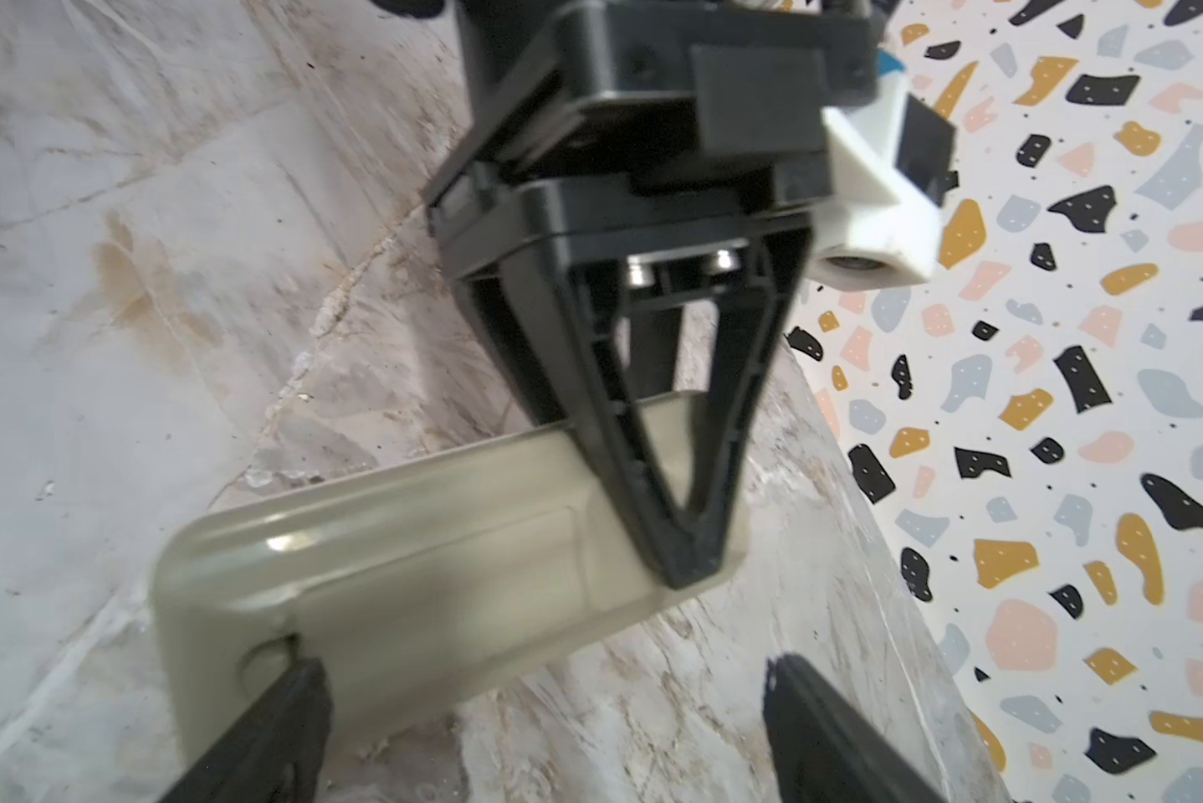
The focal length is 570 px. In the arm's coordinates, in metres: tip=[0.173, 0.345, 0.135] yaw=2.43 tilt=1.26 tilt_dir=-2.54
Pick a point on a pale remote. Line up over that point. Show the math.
Pale remote: pixel (422, 555)
Where the gripper would land: (462, 713)
Offset right in the picture ~ -0.019 m
Offset up in the picture ~ 0.021 m
Picture right, in the arm's axes = (cos(yaw), sin(yaw)) = (cos(2.43), sin(2.43)) = (-0.757, 0.653)
Picture up, in the arm's axes = (-sin(yaw), cos(yaw)) = (-0.653, -0.757)
Move = offset right * picture right + offset up * picture up = -0.019 * (-0.757, 0.653) + 0.021 * (-0.653, -0.757) = (0.001, -0.028) m
Goal = tip + move = (0.173, 0.345) + (0.001, -0.028) = (0.174, 0.317) m
Length of the move = sqrt(0.001**2 + (-0.028)**2) = 0.028 m
Lined up before the move (within 0.02 m)? 0.028 >= 0.02, so no
